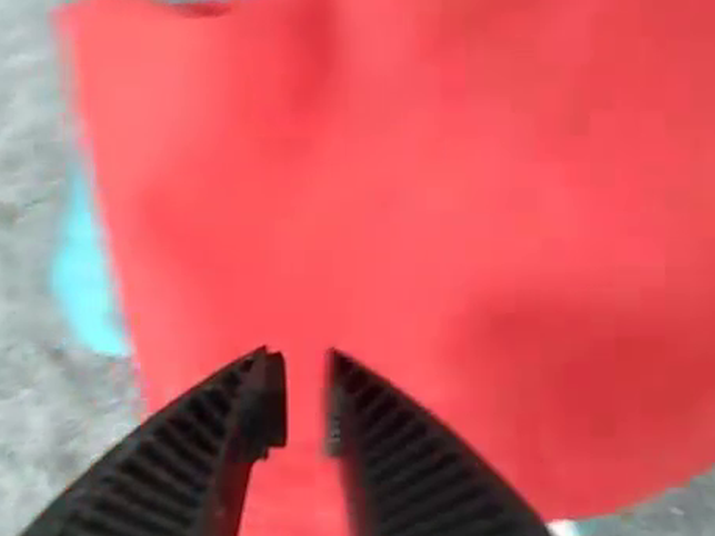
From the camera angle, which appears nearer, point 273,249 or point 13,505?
point 273,249

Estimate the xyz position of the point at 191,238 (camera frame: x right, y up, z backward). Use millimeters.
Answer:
(-39, 7, -166)

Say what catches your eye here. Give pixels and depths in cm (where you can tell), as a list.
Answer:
- red shirt (497, 211)
- teal shirt (92, 272): 18.1 cm

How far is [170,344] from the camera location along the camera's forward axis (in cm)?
17.3

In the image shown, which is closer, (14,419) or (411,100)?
(411,100)

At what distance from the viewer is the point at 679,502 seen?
0.222 metres

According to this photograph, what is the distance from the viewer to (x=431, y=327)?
0.595 ft

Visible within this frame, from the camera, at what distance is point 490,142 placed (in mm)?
171

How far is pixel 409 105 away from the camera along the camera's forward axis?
0.547 ft

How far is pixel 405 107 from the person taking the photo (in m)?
0.167

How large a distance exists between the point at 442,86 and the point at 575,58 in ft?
0.107

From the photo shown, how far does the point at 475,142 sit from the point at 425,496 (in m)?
0.099

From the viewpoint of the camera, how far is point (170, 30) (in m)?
0.154

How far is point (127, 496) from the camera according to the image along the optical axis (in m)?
0.092

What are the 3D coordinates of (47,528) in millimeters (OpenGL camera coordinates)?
(-38, -32, -86)

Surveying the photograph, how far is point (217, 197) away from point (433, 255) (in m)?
0.054

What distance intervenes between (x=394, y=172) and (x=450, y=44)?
31 millimetres

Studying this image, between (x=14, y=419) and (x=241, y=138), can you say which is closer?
(x=241, y=138)
